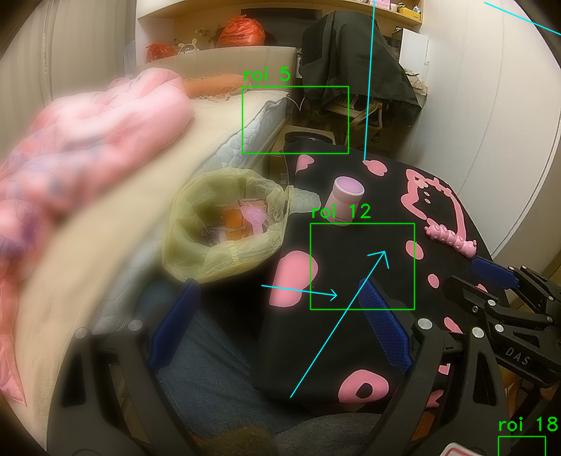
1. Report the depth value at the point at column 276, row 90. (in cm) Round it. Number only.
124
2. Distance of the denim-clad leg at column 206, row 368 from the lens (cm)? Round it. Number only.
23
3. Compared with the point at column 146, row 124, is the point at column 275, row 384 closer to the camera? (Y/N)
Y.
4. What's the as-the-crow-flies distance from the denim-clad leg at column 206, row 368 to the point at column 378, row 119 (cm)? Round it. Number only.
140
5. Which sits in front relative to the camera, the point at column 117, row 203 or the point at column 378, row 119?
point at column 117, row 203
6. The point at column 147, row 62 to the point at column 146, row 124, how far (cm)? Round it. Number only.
174
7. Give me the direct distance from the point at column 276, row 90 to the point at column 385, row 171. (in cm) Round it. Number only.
108
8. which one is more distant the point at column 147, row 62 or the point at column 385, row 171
point at column 147, row 62
